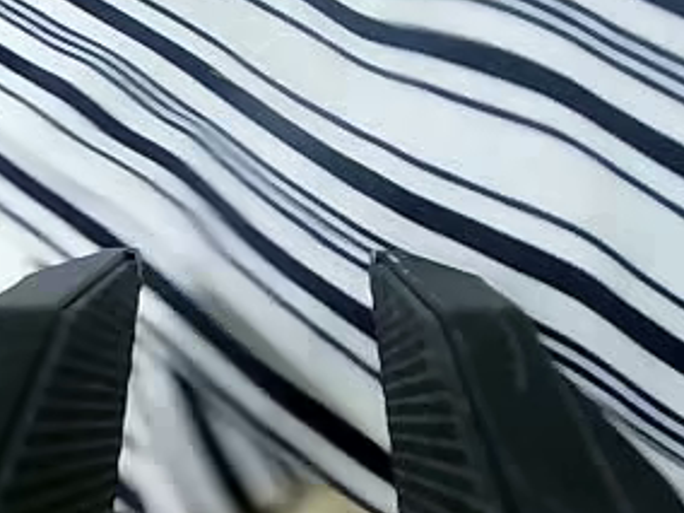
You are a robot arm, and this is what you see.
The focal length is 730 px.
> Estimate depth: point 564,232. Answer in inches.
4.5 inches
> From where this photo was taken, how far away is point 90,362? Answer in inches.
2.9 inches
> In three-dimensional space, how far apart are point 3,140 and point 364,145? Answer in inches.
2.7 inches
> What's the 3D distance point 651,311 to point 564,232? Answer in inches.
0.6 inches
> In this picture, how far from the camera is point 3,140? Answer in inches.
5.2 inches
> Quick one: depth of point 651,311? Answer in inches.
4.3 inches
